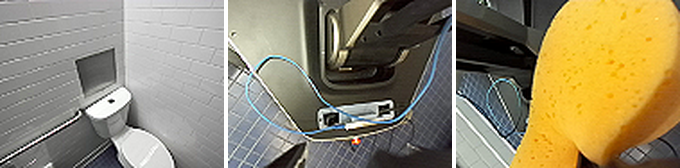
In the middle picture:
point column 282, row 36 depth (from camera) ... 13.7 inches
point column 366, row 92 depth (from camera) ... 16.9 inches
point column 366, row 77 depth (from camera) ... 18.7 inches
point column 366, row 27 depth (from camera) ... 11.0 inches
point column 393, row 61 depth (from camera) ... 15.4 inches
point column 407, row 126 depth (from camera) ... 38.6 inches
